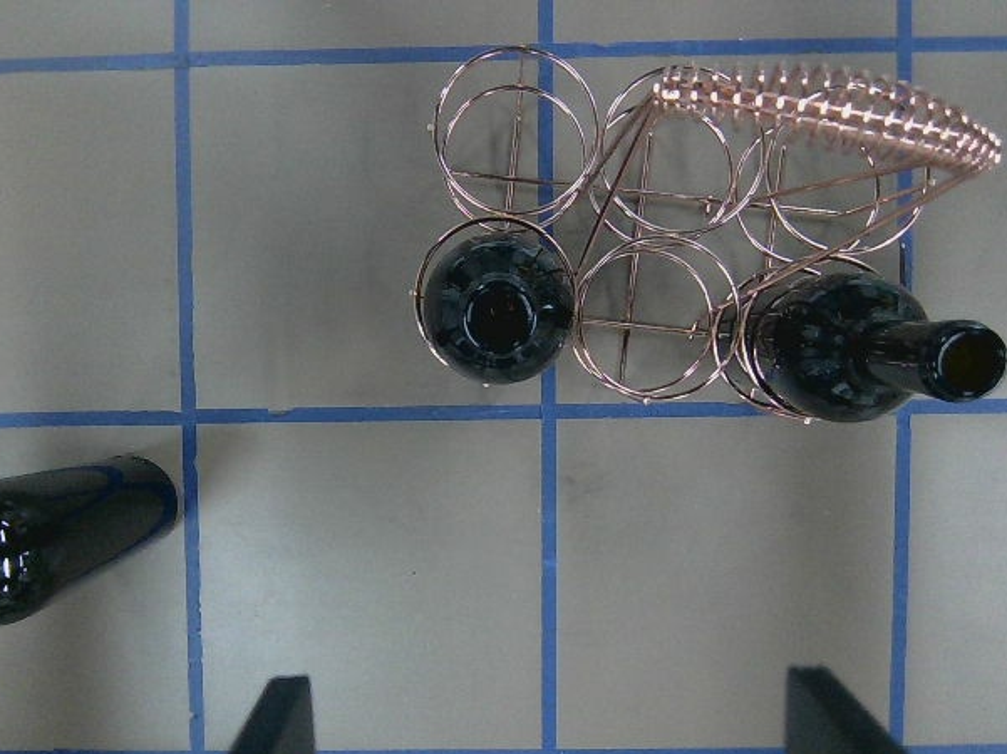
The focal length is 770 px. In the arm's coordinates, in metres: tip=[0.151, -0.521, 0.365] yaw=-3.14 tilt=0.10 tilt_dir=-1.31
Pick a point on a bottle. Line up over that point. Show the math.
Bottle: pixel (25, 535)
Where the gripper would land: (520, 490)
Gap right in the picture ≈ -0.240 m
Gap up in the picture ≈ -0.002 m
Picture right, in the arm's axes = (cos(yaw), sin(yaw)) = (cos(-3.14), sin(-3.14)) = (-1.000, -0.002)
Picture up, in the arm's axes = (-sin(yaw), cos(yaw)) = (0.002, -1.000)
Move = gap right × picture right + gap up × picture up = -0.240 × (-1.000, -0.002) + (-0.002) × (0.002, -1.000) = (0.240, 0.002) m
New position = tip + move = (0.151, -0.521) + (0.240, 0.002) = (0.391, -0.519) m
Distance to move = √(0.240² + 0.002²) = 0.240 m
Lined up to begin with (within 0.02 m)? 0.240 ≥ 0.02, so no
